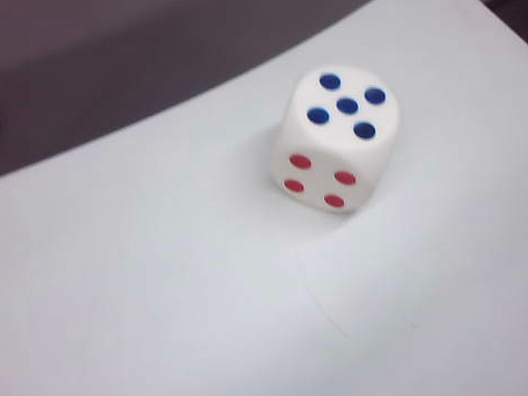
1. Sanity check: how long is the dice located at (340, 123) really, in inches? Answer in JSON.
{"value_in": 4.3}
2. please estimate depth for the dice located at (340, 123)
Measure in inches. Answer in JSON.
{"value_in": 13.7}
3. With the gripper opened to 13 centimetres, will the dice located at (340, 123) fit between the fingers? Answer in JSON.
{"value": true}
